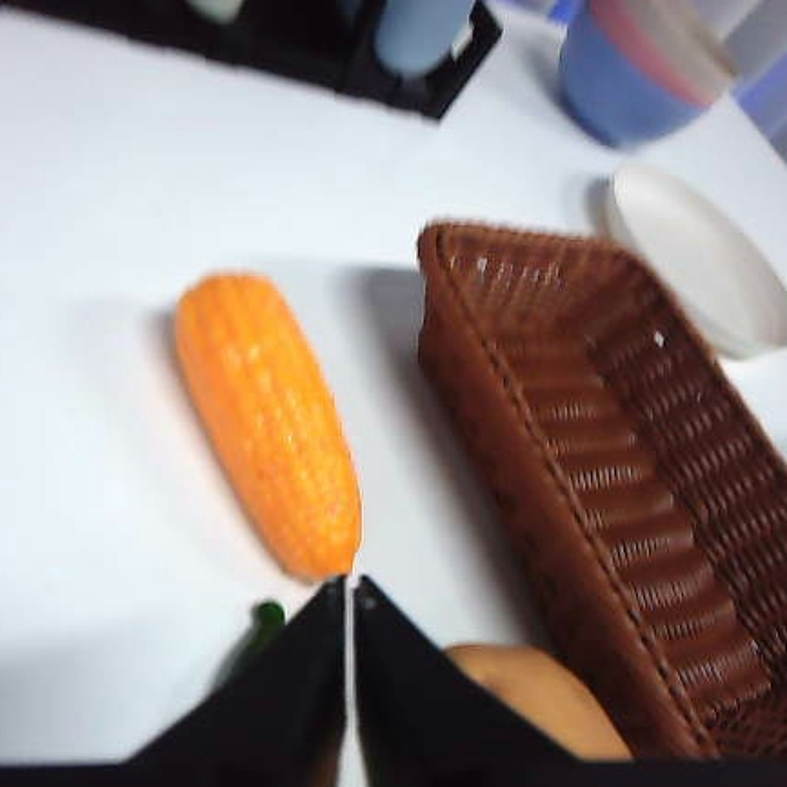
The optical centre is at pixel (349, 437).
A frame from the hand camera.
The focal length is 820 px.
Vector, fingertips to the corn, camera axes x right, y down, z forward, meters.
Answer:
(-0.031, -0.034, 0.182)
the fingertips are the origin. camera axes are x right, y down, z forward. where is the potato, in meters?
Answer:
(0.063, 0.061, 0.144)
